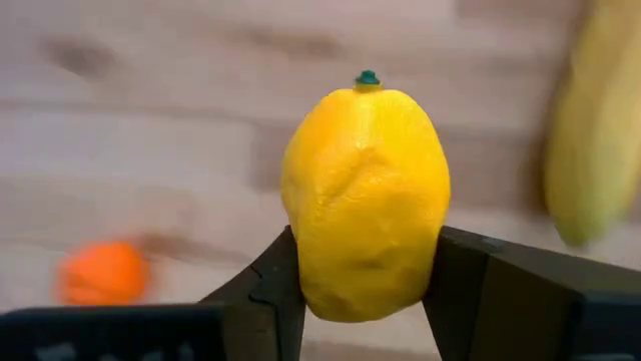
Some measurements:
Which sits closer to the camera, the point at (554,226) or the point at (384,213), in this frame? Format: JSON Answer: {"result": "point at (384,213)"}
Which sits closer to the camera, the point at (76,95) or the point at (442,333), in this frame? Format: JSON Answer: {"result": "point at (442,333)"}
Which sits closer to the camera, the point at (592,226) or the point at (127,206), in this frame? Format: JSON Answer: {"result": "point at (592,226)"}
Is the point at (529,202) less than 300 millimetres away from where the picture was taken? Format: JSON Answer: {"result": true}
